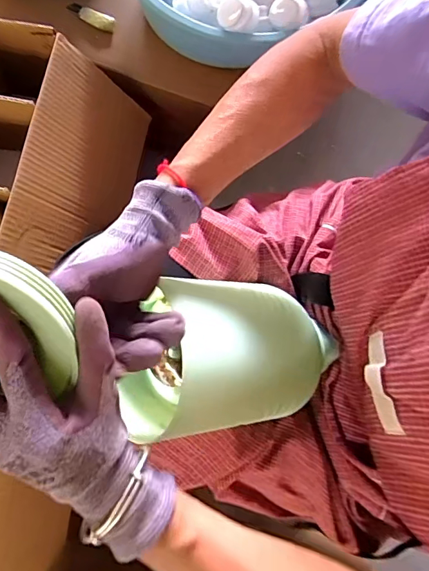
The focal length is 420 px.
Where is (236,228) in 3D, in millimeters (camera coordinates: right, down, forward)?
(16, -68, 461)

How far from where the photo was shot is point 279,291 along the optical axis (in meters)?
0.45

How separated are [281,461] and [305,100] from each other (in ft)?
1.13

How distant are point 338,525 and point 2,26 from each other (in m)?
0.70

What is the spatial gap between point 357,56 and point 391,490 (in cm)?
31.1

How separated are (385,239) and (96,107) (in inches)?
17.47

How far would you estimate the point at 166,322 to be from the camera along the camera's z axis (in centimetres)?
29.1

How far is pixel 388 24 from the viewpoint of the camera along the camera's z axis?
28.9cm

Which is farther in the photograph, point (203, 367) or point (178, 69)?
point (178, 69)

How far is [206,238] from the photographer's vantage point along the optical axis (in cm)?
46.9

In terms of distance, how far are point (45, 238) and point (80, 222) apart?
0.07 meters

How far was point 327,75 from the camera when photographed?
0.35 meters

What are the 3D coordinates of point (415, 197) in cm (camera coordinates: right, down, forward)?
(11.6, -6.1, 28.7)

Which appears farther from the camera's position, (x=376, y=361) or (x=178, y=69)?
(x=178, y=69)

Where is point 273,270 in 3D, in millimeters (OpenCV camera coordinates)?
(53, -26, 479)

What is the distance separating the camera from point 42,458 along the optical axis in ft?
0.77

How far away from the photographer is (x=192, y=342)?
34.2 cm

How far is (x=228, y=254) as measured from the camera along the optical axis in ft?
1.53

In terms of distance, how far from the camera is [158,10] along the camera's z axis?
525mm

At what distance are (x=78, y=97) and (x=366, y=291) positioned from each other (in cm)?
43.6
